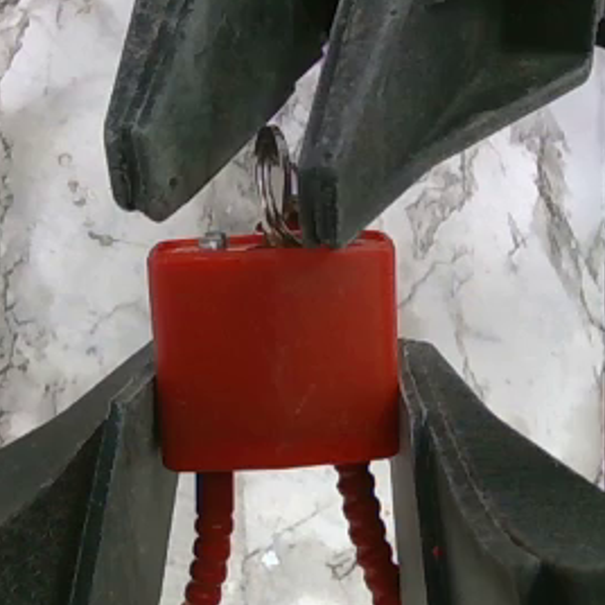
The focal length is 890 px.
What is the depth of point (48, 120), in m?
0.346
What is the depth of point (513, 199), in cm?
46.3
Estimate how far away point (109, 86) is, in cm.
36.9
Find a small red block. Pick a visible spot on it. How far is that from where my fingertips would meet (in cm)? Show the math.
Where the fingertips would meet: at (285, 361), depth ≈ 14.9 cm
Small red block: at (278, 375), depth ≈ 11.6 cm
Forward = object depth - fingertip depth = 11.6 - 14.9 = -3.3 cm
Right of the fingertips ≈ 0.1 cm
Down from the fingertips ≈ -0.2 cm
Straight-line distance = √(forward² + right² + down²) = √((-3.3)² + 0.1² + (-0.2)²) = 3.3 cm
